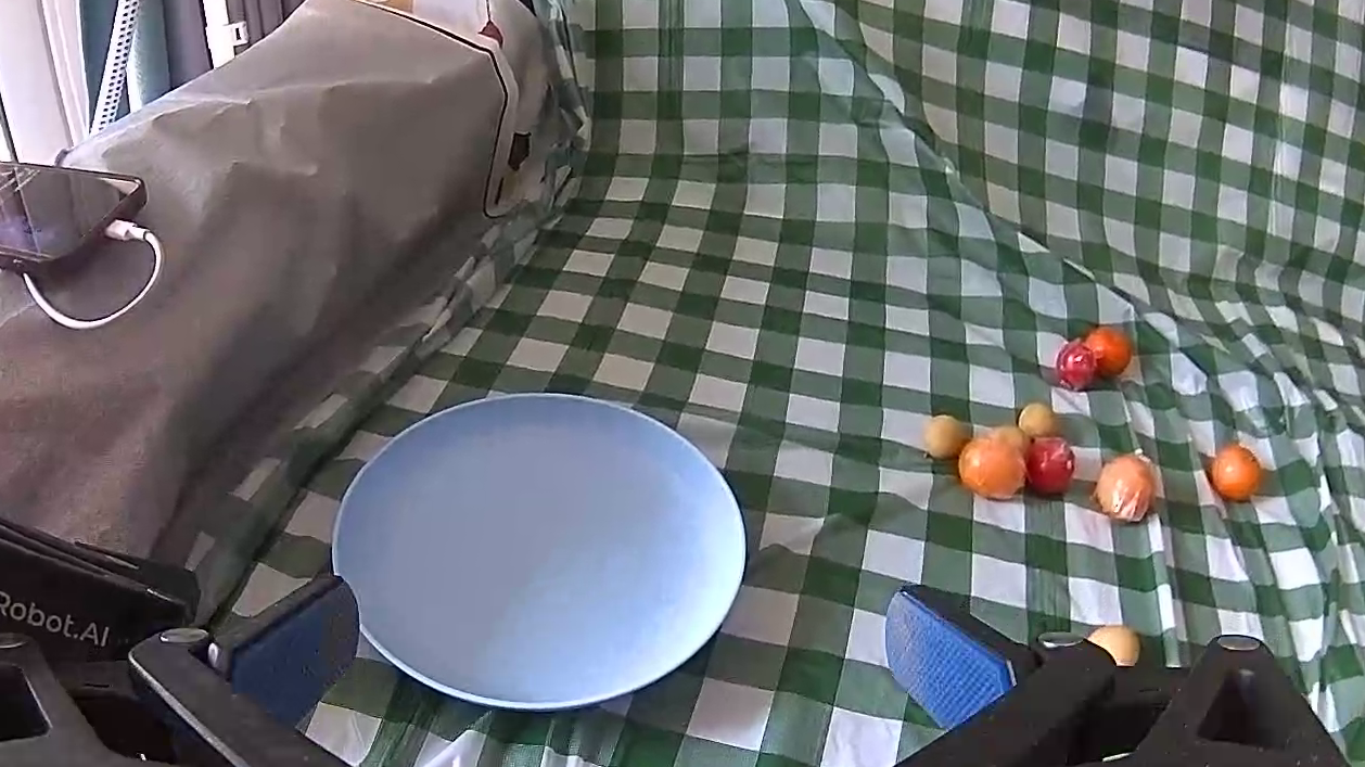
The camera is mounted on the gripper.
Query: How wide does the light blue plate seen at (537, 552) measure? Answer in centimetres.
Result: 19.7 cm or so.
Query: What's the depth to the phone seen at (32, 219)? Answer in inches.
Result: Roughly 12.6 in.
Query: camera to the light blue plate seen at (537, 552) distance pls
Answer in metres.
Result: The camera is 0.397 m from the light blue plate seen at (537, 552).
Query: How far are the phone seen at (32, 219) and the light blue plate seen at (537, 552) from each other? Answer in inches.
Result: ~12.3 in
